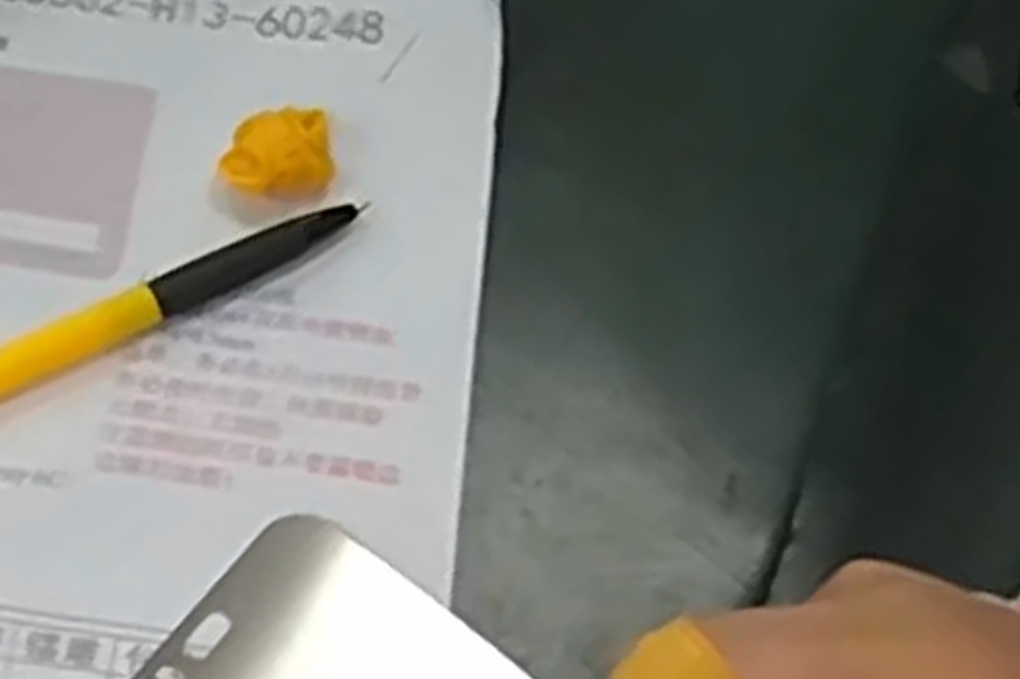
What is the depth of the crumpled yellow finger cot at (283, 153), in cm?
33.0
